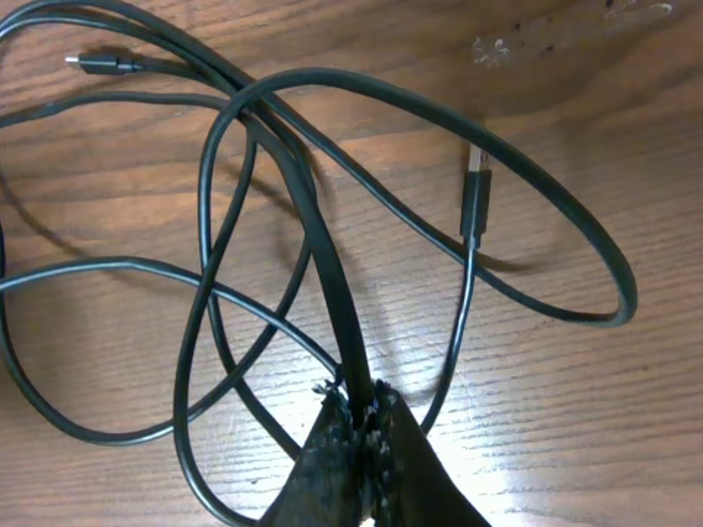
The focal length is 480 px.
Q: how far away is the surface at x=169, y=56 from the camera in this shot
Measure in inches.
A: 9 inches
Q: What's the camera's distance to the surface at x=368, y=431, in inches?
A: 3 inches
Q: So how far is the surface at x=308, y=470 from the surface at x=640, y=76, in inches?
A: 8 inches
Q: How far back from the lens is the surface at x=308, y=470, in inches?
A: 3 inches
Q: Which one's further back, the surface at x=640, y=76 or the surface at x=393, y=412?
A: The surface at x=640, y=76
Q: Distance of the surface at x=467, y=101 relative to the surface at x=273, y=135, in inches?
A: 4 inches
Q: Next, the distance between the surface at x=169, y=56 and the surface at x=393, y=412. Measure in inches.
A: 9 inches
Q: Does the gap between the lens and the surface at x=467, y=101 exceed 17 inches?
A: Nope
